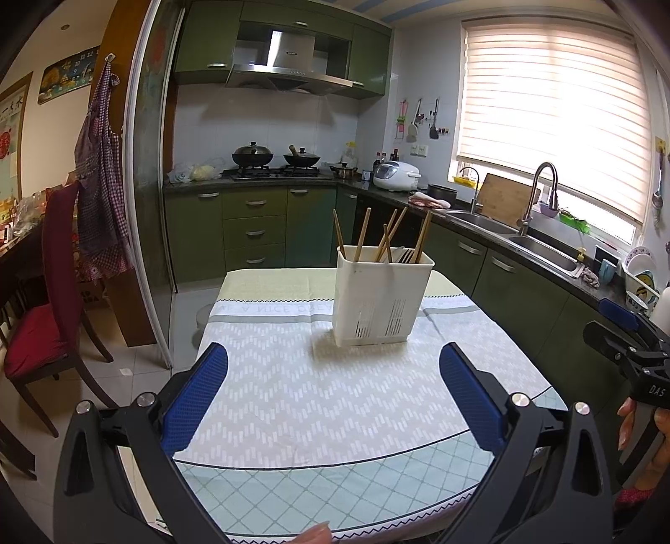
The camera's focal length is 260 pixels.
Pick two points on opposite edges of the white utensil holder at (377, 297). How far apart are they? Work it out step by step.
Real size: about 13.9 cm
Opposite edges: (334, 294), (421, 300)
Size in pixels = sqrt((421 - 334)^2 + (300 - 294)^2) = 87 px
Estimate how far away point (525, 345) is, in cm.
77.8
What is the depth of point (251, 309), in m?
0.48
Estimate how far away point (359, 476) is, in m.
0.22
